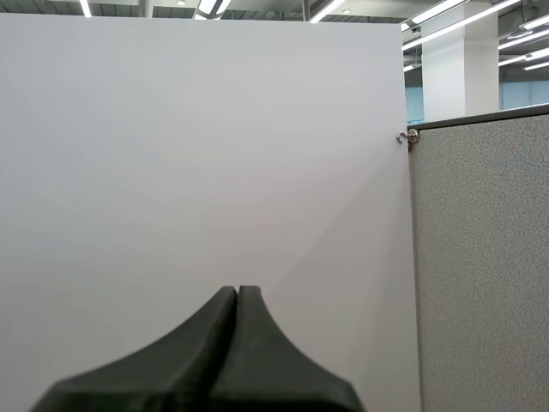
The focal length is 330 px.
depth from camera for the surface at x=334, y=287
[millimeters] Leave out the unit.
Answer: 471
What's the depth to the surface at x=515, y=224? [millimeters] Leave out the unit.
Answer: 376
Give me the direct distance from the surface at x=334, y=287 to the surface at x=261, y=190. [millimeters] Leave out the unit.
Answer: 178
